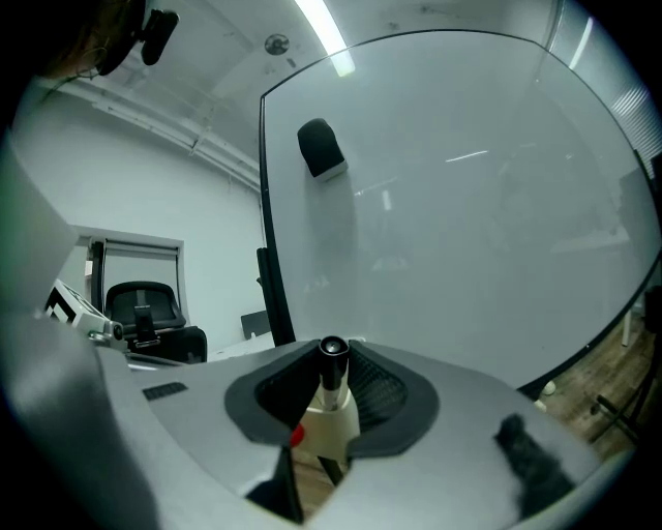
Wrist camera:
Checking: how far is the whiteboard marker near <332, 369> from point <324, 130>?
285 millimeters
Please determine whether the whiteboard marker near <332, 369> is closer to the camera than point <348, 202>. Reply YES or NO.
YES
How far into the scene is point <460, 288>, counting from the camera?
150 millimeters
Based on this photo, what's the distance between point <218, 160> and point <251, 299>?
1788 millimeters
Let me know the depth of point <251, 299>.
1802 millimeters
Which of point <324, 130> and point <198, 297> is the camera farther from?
point <198, 297>
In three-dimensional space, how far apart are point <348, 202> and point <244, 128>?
2856 millimeters
